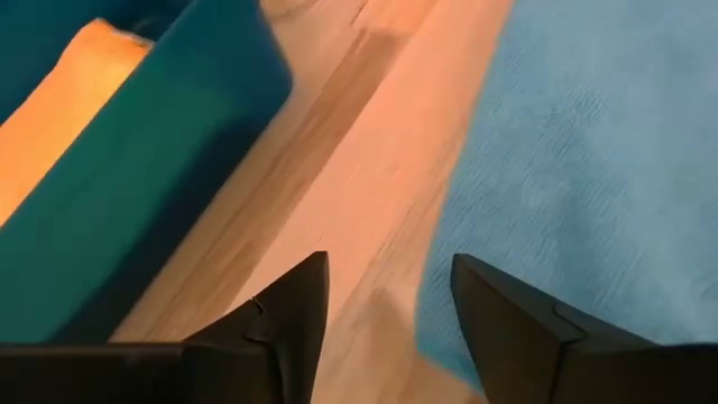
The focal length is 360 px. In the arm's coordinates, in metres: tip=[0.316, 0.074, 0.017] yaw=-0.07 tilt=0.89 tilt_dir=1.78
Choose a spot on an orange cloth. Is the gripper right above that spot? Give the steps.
Orange cloth: at (103, 54)
Where the gripper would land: (413, 291)
Gap right in the picture ~ -0.169 m
Gap up in the picture ~ 0.145 m
Picture right, in the arm's axes = (cos(yaw), sin(yaw)) = (cos(-0.07), sin(-0.07)) = (0.998, -0.070)
Picture up, in the arm's axes = (-sin(yaw), cos(yaw)) = (0.070, 0.998)
Move = gap right * picture right + gap up * picture up = -0.169 * (0.998, -0.070) + 0.145 * (0.070, 0.998) = (-0.159, 0.157) m
Goal = tip + move = (0.316, 0.074) + (-0.159, 0.157) = (0.157, 0.231) m
Length of the move = sqrt((-0.159)**2 + 0.157**2) = 0.223 m
Lined up (within 0.02 m)? 0.223 >= 0.02, so no
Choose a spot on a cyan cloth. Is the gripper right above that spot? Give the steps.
Cyan cloth: at (581, 202)
Where the gripper would land: (413, 291)
Gap right in the picture ~ 0.061 m
Gap up in the picture ~ 0.025 m
Picture right, in the arm's axes = (cos(yaw), sin(yaw)) = (cos(-0.07), sin(-0.07)) = (0.998, -0.070)
Picture up, in the arm's axes = (-sin(yaw), cos(yaw)) = (0.070, 0.998)
Move = gap right * picture right + gap up * picture up = 0.061 * (0.998, -0.070) + 0.025 * (0.070, 0.998) = (0.063, 0.021) m
Goal = tip + move = (0.316, 0.074) + (0.063, 0.021) = (0.379, 0.095) m
Length of the move = sqrt(0.063**2 + 0.021**2) = 0.066 m
Lined up (within 0.02 m)? 0.066 >= 0.02, so no
